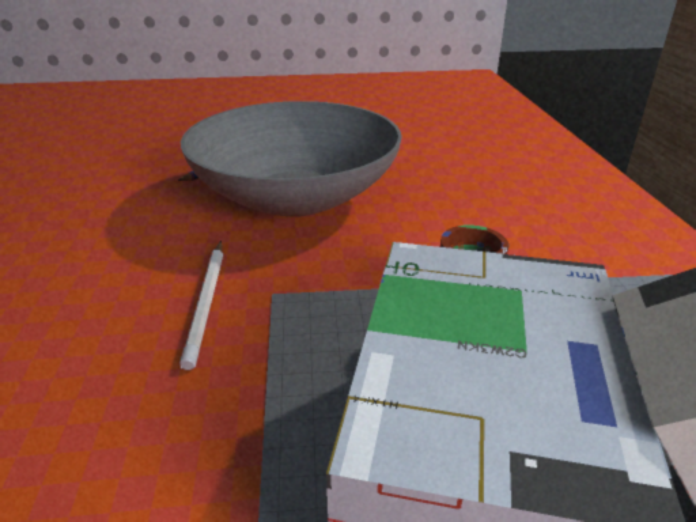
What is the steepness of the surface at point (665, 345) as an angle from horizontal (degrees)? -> 34
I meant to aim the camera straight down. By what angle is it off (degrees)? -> 57
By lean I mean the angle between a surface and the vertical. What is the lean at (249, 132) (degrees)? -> 36
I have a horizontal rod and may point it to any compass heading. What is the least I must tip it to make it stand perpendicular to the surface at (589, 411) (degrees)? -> 90
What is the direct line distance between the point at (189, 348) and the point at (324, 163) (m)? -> 0.259
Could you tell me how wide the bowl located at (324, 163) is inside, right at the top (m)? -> 0.174
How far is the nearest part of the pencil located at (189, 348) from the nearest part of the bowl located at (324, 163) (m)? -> 0.032
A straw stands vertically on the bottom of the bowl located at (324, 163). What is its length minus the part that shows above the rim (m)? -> 0.052
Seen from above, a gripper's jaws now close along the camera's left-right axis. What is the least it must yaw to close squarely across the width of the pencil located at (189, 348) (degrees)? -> 3
